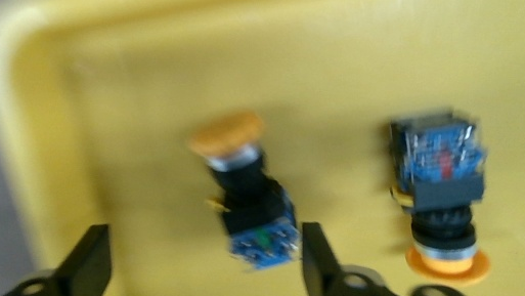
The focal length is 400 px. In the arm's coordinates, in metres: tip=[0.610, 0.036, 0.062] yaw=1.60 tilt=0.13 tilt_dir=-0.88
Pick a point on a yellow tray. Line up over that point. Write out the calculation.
Yellow tray: at (333, 31)
Where the gripper would land: (218, 191)
Error right in the picture: about 0.058 m
Error up in the picture: about 0.081 m
Picture right, in the arm's axes = (cos(yaw), sin(yaw)) = (cos(1.60), sin(1.60)) = (-0.029, 1.000)
Picture up, in the arm's axes = (-sin(yaw), cos(yaw)) = (-1.000, -0.029)
Move = error right * picture right + error up * picture up = 0.058 * (-0.029, 1.000) + 0.081 * (-1.000, -0.029) = (-0.083, 0.056) m
Target = tip + move = (0.610, 0.036) + (-0.083, 0.056) = (0.527, 0.092) m
Length of the move = sqrt((-0.083)^2 + 0.056^2) = 0.100 m
Lined up before moving (within 0.02 m)? 0.100 >= 0.02, so no
